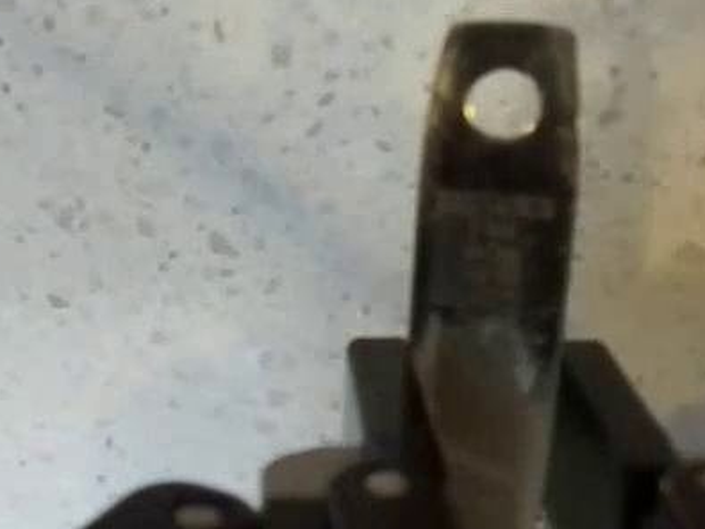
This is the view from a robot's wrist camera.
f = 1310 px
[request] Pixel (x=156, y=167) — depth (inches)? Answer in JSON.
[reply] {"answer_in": 8.1}
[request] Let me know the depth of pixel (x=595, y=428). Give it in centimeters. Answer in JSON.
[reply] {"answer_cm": 14.9}
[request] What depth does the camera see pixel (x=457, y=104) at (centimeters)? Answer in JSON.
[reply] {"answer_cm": 15.3}
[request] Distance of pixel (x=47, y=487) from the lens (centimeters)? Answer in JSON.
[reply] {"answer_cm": 24.5}
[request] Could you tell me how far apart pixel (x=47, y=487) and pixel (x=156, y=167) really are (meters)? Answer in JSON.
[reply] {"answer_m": 0.075}
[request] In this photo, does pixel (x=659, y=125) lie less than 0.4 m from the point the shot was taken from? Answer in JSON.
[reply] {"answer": true}
